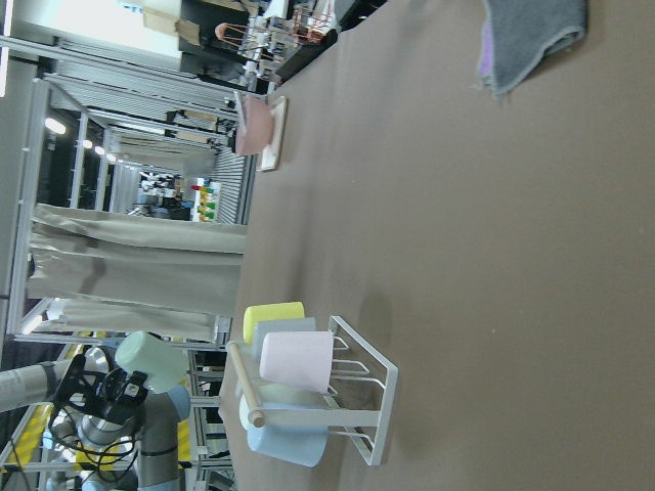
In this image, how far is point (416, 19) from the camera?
663 mm

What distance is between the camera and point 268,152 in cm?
153.8

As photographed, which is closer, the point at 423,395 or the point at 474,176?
the point at 474,176

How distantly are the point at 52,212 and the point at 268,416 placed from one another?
1.951m

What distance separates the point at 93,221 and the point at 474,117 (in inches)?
79.63

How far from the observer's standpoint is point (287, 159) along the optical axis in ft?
4.346

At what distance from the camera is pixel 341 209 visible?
0.859 metres

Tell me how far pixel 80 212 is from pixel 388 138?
1.871 meters

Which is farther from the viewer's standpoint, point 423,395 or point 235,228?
point 235,228

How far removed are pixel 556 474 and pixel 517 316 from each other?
12.3 cm

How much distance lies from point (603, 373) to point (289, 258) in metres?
0.889

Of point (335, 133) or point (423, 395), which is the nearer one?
point (423, 395)

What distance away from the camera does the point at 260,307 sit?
2.321ft

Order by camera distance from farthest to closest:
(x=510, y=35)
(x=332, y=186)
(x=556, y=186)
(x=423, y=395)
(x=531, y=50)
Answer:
(x=332, y=186), (x=423, y=395), (x=510, y=35), (x=531, y=50), (x=556, y=186)

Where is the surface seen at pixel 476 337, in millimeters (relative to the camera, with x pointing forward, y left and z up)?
(457, -142, -90)

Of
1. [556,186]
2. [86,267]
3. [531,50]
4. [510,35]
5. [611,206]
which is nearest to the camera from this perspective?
[611,206]

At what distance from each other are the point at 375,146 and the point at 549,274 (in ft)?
1.376

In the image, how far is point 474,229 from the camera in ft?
1.580

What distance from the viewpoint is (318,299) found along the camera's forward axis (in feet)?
2.997

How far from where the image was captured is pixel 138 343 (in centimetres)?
76.3

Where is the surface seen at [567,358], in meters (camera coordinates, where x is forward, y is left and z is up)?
(0.354, -0.179, -0.086)

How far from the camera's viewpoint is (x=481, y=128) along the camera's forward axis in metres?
0.492

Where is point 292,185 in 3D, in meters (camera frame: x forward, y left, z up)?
(1.235, 0.095, 0.152)
